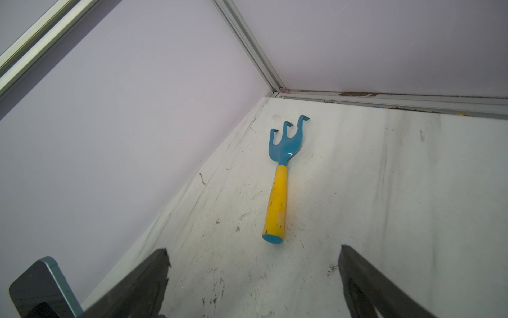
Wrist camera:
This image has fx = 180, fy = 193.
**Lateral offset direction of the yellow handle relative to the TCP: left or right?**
right

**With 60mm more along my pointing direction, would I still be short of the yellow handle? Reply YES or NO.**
YES

